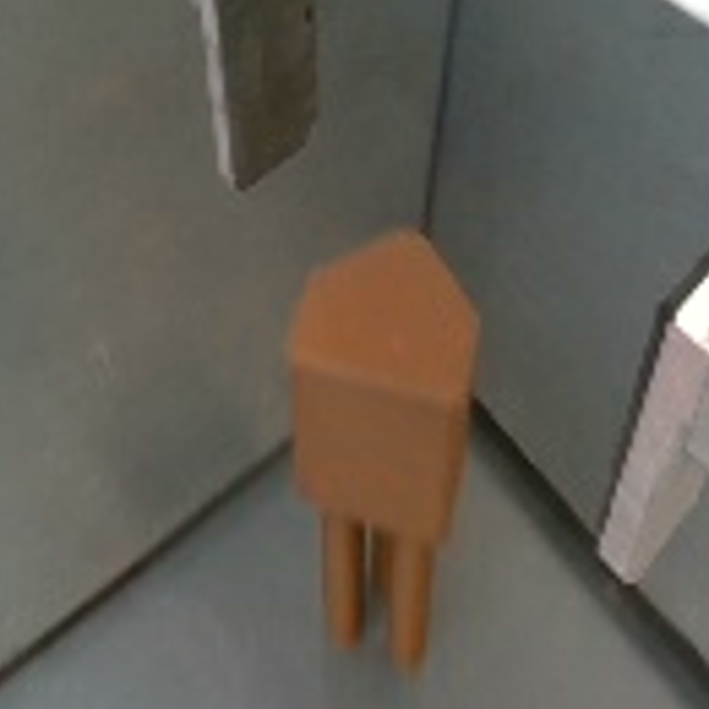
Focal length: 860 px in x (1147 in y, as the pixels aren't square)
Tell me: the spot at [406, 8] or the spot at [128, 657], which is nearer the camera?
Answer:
The spot at [128, 657].
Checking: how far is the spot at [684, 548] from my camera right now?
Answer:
252 millimetres.
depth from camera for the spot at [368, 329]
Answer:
190 millimetres.
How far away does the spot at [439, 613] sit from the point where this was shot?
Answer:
267 millimetres.
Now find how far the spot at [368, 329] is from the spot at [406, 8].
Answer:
154 millimetres.
